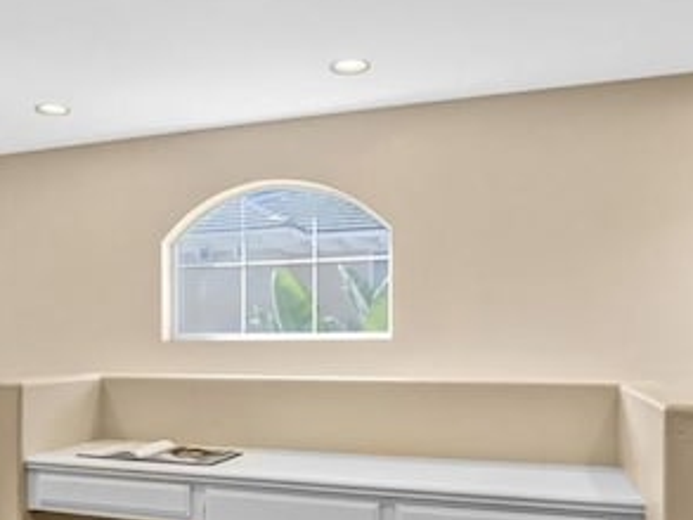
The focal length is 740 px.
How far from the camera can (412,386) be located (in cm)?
289

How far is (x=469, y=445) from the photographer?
9.18 feet

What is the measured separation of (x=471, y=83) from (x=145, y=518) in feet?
6.64

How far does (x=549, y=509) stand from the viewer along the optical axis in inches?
84.2

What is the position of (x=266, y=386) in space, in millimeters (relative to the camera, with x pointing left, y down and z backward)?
(340, 532, -3023)

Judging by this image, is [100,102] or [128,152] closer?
[100,102]

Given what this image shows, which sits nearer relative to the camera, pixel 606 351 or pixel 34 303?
pixel 606 351

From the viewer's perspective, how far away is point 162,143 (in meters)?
3.54

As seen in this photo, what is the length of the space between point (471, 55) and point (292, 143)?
0.96 m

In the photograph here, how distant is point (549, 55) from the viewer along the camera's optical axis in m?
2.72

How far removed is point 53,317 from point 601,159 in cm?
260

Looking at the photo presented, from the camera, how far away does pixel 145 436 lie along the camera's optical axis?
3.13 m

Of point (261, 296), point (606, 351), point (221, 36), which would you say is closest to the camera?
point (221, 36)

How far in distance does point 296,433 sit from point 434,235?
100cm

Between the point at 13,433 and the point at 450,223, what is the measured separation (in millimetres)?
1929

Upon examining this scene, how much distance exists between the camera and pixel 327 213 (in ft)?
11.2

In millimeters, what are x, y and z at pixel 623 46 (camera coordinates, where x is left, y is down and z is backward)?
(-895, -686, -2670)

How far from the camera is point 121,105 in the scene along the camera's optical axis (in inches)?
120

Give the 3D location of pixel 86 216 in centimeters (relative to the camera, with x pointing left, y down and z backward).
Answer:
(130, -21, -361)

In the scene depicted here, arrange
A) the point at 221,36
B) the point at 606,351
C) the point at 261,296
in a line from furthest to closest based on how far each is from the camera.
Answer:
the point at 261,296
the point at 606,351
the point at 221,36

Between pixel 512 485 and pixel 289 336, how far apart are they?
1.33 metres

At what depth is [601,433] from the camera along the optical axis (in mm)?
2716

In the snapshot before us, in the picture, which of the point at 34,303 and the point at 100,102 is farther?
the point at 34,303
